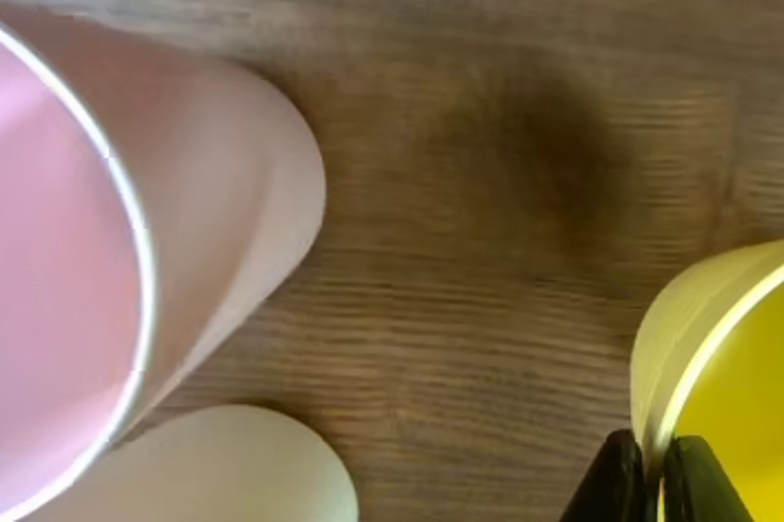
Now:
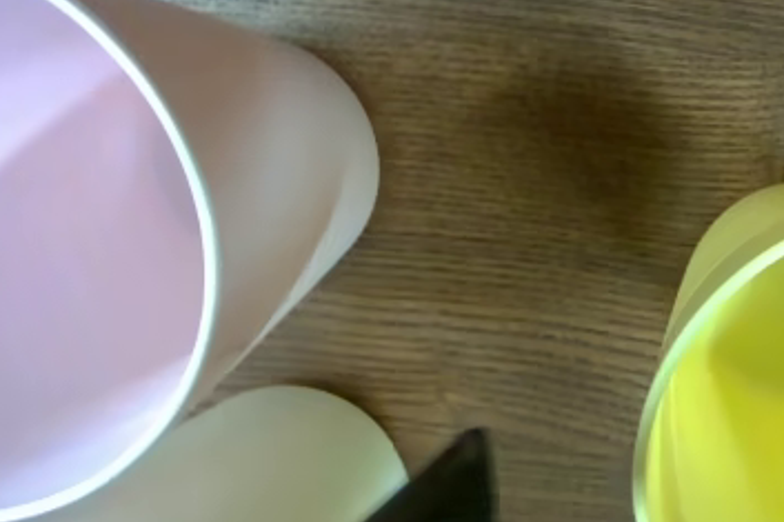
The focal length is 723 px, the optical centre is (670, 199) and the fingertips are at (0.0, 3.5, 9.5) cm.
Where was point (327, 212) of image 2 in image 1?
[271, 231]
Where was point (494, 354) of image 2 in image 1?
[441, 369]
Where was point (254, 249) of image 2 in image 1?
[195, 270]
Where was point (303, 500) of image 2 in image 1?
[248, 520]
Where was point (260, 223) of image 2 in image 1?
[202, 244]
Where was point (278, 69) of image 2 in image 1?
[221, 92]
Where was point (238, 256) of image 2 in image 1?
[179, 277]
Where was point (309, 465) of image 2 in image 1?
[255, 484]
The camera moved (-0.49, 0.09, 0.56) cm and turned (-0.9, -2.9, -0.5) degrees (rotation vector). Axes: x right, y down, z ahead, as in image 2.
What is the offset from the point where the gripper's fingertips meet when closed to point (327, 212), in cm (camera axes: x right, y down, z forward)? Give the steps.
Same point in image 1: (271, 231)
Lens distortion: small, but the point shifts too little to triangulate reliably
Estimated depth ≈ 13.4 cm
Right of the camera = (x − centre x) × depth ÷ focal length = (327 − 670) × 13.4 ÷ 723 = -6.4 cm
Down from the camera = (y − centre y) × depth ÷ focal length = (212 − 199) × 13.4 ÷ 723 = 0.2 cm
From the fingertips = (right, down, depth) − fingertips = (-6.4, 0.2, 13.4) − (0.0, 3.5, 9.5) = (-6.4, -3.3, 3.9) cm
If I closed now, would that point be between the fingertips? no
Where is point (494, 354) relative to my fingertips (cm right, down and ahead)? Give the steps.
Same point in image 1: (441, 369)
Lens distortion: small
With the camera's turn undone = (441, 369) rotated by (0.9, 2.9, 0.5) degrees = (480, 353)
Shift in x = 480 − 494 = -14 px
Pixels from centre = 480 − 670 = -190 px
Depth = (focal length × move right − pixels from centre × move ahead) ÷ shift = (723 × (-0.49) − (-190) × 0.56) ÷ (-14) = (-354.27 − (-106.4)) ÷ (-14) = -247.87 ÷ (-14) = 17.7 cm
Right of the camera = (x − centre x) × depth ÷ focal length = (494 − 670) × 17.7 ÷ 723 = -4.3 cm
Down from the camera = (y − centre y) × depth ÷ focal length = (354 − 199) × 17.7 ÷ 723 = 3.8 cm
From the fingertips = (right, down, depth) − fingertips = (-4.3, 3.8, 17.7) − (0.0, 3.5, 9.5) = (-4.3, 0.3, 8.2) cm
If I closed now, would that point be between the fingertips? no
